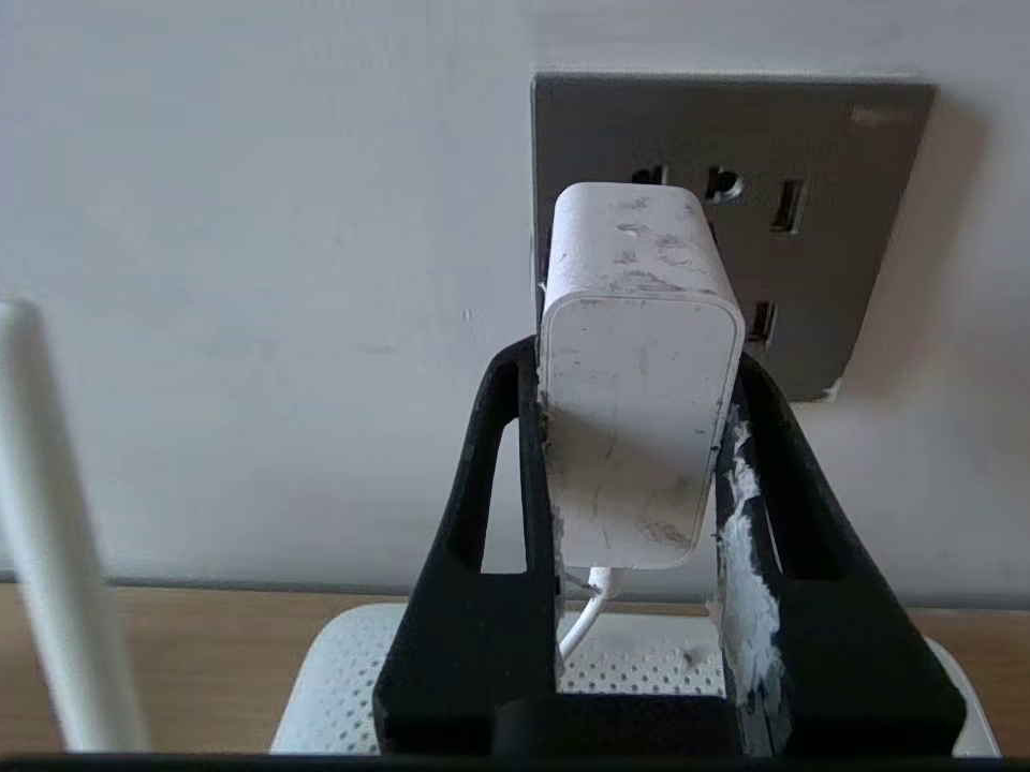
(1) Looking at this photo, is the small white cube-shaped adapter at <637, 375> or the dark grey square wall socket at <798, 192> farther from where the picture was taken?
A. the dark grey square wall socket
B. the small white cube-shaped adapter
Solution: A
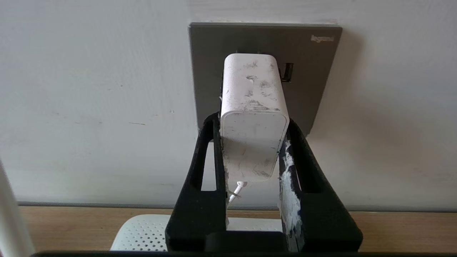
(2) Looking at this photo, is the adapter at <253, 107> or the dark grey wall socket at <314, 78> farther from where the picture was taken?
A. the adapter
B. the dark grey wall socket
Solution: B
